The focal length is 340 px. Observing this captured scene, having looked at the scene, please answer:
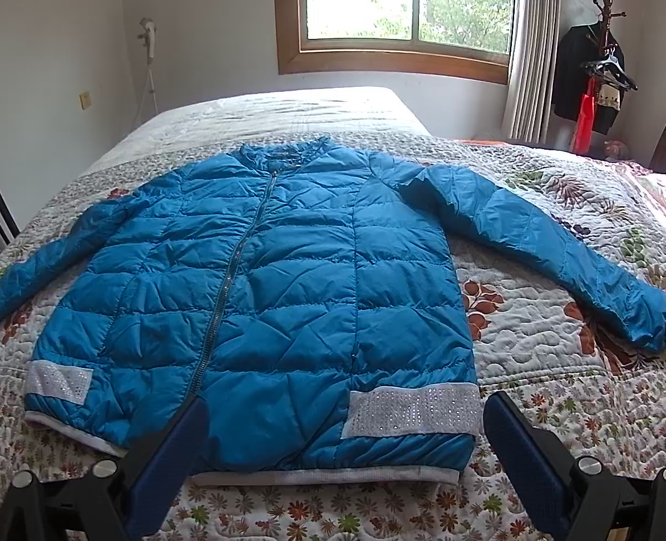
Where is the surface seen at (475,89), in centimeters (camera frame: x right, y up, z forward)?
(89.7, 118.5, 183.9)

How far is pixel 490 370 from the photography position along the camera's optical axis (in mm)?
262

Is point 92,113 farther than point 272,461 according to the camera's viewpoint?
Yes

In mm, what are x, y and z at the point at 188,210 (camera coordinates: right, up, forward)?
(-212, 92, 468)

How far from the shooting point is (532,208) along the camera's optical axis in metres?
0.435

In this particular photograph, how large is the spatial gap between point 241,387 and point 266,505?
0.287 feet

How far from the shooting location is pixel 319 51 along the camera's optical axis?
1739mm

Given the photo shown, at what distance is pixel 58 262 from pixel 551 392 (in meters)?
0.618

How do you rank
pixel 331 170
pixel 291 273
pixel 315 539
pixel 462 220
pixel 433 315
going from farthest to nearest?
pixel 331 170 > pixel 462 220 > pixel 291 273 > pixel 433 315 > pixel 315 539

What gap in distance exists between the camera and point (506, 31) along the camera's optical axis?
165.7 cm

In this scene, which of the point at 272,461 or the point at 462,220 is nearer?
the point at 272,461

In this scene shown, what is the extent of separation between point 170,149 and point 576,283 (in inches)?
35.31

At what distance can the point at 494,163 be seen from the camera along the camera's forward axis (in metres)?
0.664

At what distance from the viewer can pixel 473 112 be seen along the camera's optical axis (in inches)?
76.32

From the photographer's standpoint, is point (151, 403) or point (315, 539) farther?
point (151, 403)

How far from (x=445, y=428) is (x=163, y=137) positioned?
1.045 m

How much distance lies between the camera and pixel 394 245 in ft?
1.166

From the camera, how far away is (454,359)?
0.788 ft

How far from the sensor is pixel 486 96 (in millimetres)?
1861

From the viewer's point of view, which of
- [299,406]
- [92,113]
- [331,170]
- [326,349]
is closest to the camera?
[299,406]

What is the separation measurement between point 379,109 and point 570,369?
898 mm

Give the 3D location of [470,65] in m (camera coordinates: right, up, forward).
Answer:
(0.852, 1.322, 1.765)

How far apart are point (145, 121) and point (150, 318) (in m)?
2.084
